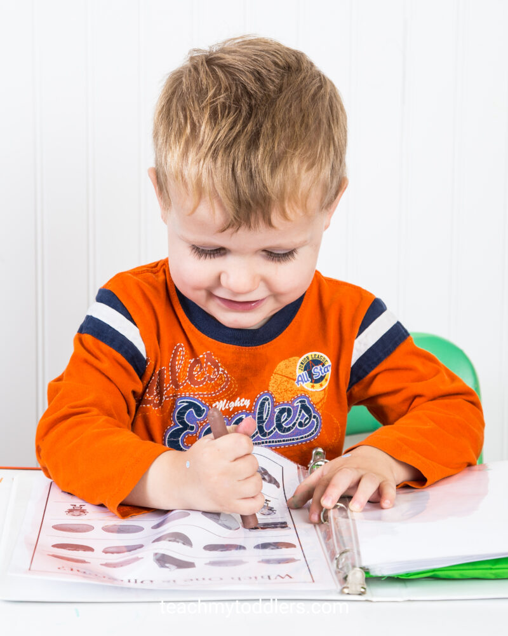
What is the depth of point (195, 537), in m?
1.001
